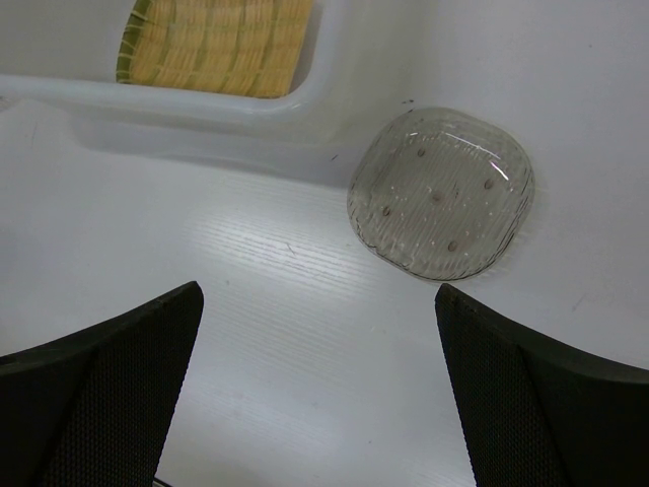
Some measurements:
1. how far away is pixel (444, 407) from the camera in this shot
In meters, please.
0.320 meters
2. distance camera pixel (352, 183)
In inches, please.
14.6 inches
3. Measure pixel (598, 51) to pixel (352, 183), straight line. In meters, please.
0.239 meters
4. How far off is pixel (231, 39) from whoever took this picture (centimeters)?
42.1 centimeters
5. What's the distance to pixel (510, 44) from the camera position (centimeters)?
35.8 centimeters
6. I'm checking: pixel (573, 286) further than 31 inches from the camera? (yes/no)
no
